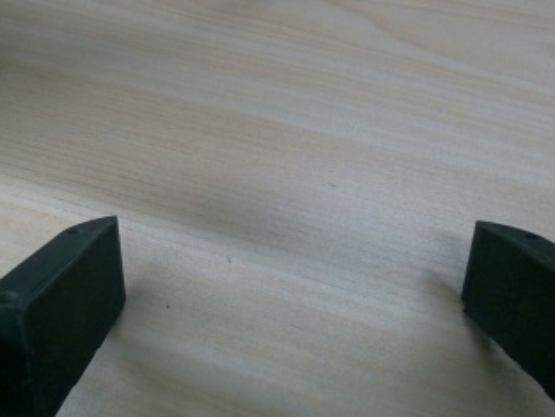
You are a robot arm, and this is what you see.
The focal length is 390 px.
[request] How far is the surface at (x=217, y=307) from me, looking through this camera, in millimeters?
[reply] 134 mm
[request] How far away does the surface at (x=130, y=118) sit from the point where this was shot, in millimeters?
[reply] 174 mm
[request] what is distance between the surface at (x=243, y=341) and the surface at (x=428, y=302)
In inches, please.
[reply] 2.6 in
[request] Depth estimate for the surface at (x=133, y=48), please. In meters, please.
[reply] 0.196 m
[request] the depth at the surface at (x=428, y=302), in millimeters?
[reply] 139 mm
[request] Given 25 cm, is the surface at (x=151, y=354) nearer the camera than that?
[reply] Yes
